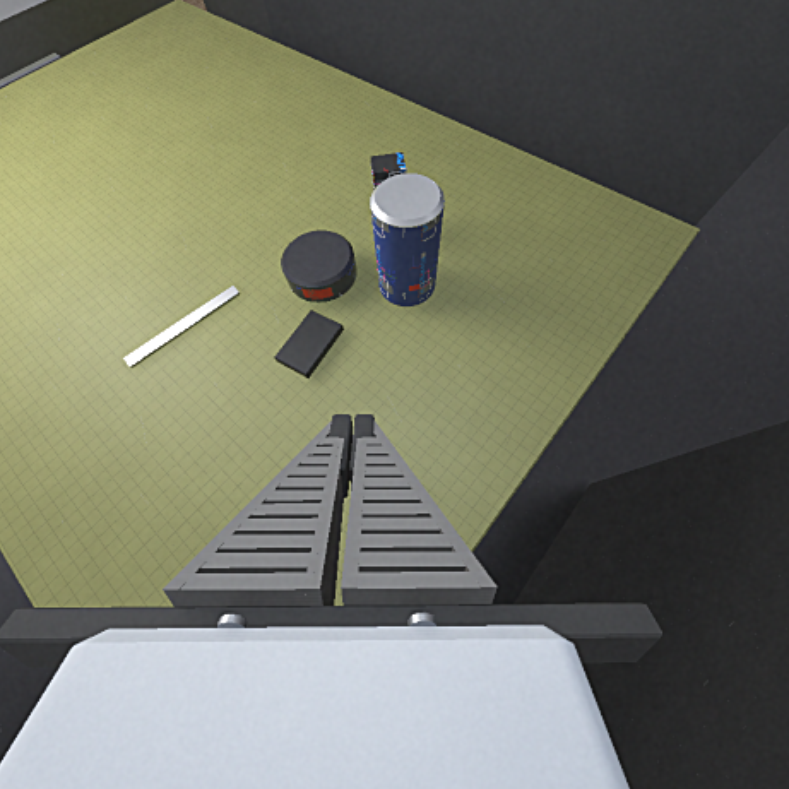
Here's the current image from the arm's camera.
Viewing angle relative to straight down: 22 deg
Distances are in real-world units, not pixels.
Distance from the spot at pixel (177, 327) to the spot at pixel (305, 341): 6 inches
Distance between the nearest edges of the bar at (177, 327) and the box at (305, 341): 4 inches
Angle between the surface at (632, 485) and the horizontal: 90 deg
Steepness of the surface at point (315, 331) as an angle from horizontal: 0 deg
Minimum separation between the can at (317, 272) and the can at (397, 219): 1 inch
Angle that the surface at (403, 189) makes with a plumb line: 90 deg
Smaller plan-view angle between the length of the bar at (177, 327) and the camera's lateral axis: 42 deg
